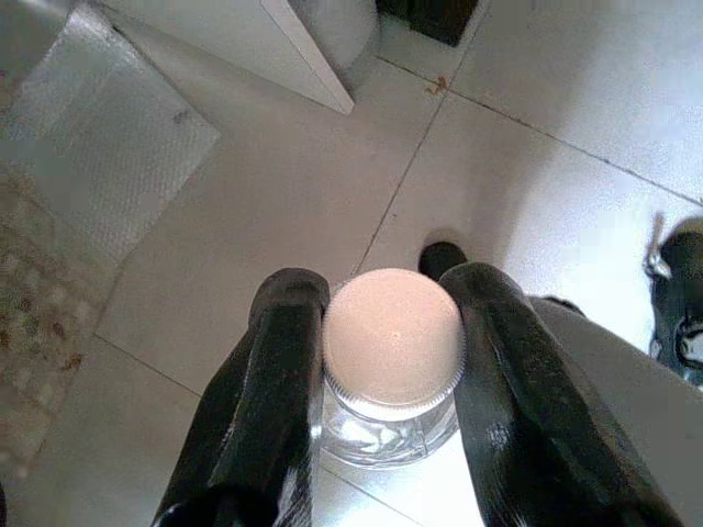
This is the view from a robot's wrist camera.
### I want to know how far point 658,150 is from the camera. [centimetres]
~56.7 cm

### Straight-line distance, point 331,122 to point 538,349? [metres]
~0.608 m

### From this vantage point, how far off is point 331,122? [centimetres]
~63.4 cm

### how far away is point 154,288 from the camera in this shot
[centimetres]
~69.9 cm

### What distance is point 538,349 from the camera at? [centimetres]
~6.8 cm

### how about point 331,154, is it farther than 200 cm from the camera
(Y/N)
N

